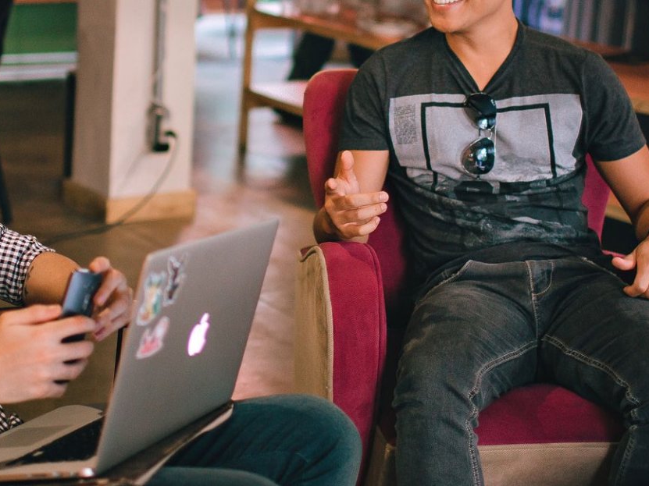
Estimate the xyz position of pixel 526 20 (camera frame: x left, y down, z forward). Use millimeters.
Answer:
(-1025, -1129, 6631)

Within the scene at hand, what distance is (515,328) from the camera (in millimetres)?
2129

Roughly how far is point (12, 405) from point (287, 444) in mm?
1386

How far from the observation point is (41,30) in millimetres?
7706

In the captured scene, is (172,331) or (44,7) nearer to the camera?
(172,331)

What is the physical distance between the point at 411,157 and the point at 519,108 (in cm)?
21

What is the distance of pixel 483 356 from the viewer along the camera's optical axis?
2037 mm

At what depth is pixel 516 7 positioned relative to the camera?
6.62 m

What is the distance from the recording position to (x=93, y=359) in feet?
10.4

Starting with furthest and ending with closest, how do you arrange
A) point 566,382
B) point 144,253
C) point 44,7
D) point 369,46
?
1. point 44,7
2. point 369,46
3. point 144,253
4. point 566,382

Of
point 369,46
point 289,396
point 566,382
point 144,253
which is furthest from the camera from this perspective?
point 369,46

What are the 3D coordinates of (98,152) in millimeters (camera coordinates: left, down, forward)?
(778, -311, 4442)

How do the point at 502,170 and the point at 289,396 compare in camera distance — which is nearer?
the point at 289,396

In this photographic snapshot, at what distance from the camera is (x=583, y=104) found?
7.59ft

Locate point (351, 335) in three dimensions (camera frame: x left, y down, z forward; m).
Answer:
(-0.04, 0.15, 2.09)

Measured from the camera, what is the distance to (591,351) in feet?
6.82

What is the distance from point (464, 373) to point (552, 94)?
597 millimetres

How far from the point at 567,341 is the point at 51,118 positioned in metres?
4.55

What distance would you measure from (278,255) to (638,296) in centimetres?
203

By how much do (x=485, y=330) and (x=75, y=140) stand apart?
2.78 m

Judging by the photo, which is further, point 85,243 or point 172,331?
point 85,243

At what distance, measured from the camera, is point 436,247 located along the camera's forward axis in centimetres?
231

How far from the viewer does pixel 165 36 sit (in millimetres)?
4286
